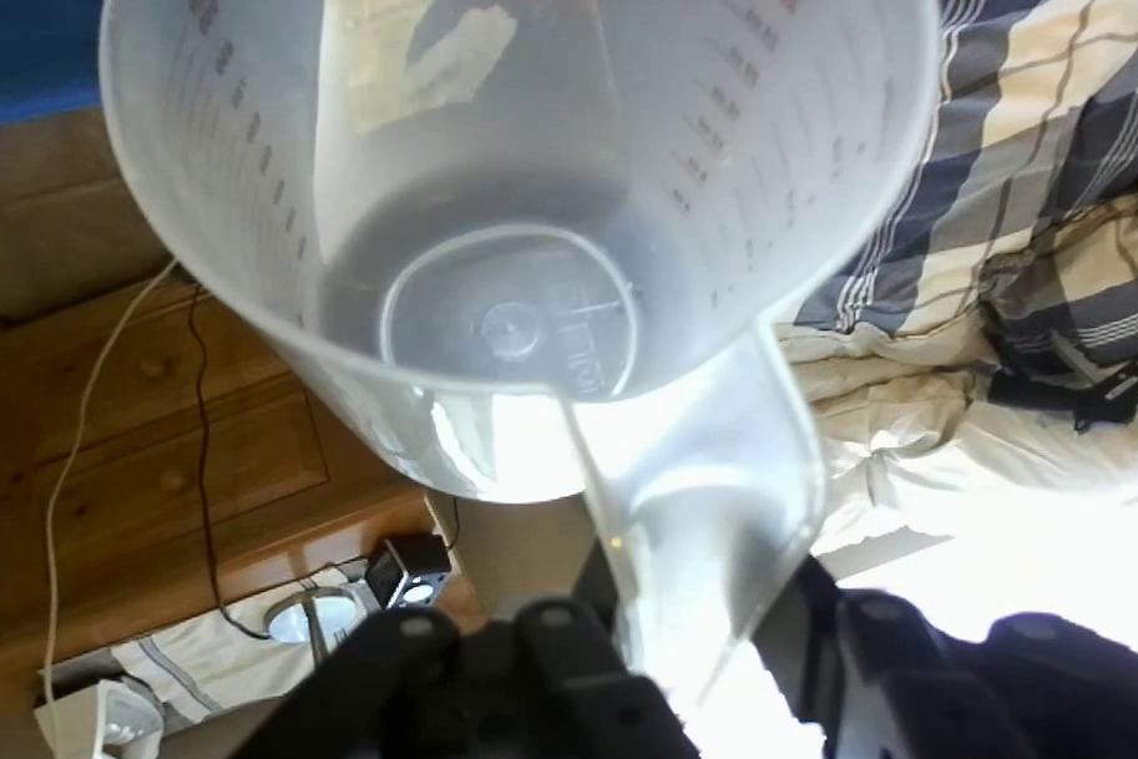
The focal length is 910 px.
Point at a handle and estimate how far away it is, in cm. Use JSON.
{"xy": [698, 450], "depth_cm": 14.6}
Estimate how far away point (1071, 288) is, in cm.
124.3
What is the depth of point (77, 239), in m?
1.537
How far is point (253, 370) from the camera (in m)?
1.471
